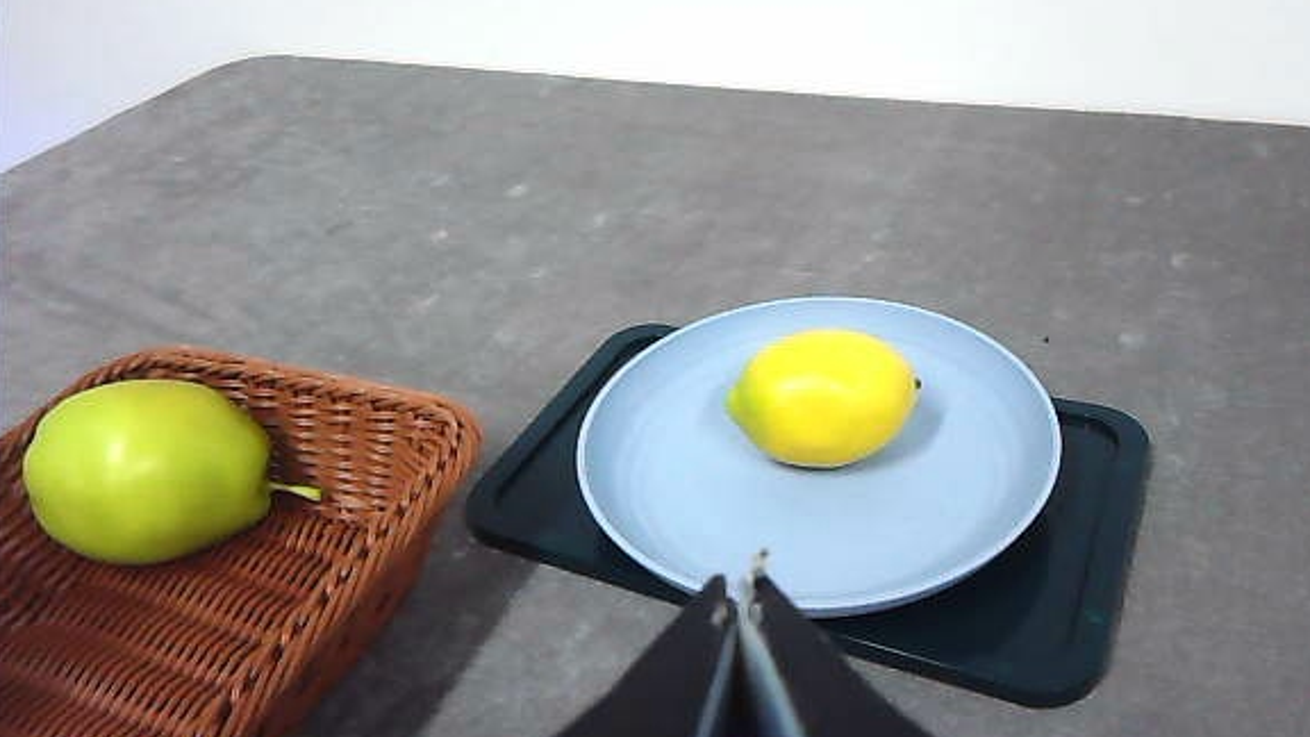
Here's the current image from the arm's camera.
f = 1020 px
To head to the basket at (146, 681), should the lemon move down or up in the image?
down
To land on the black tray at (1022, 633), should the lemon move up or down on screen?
down
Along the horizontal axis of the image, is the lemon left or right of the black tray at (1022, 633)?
left
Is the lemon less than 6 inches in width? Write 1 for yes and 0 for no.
1
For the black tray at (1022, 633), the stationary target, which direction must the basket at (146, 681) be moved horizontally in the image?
right
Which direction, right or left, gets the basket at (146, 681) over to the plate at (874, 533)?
right
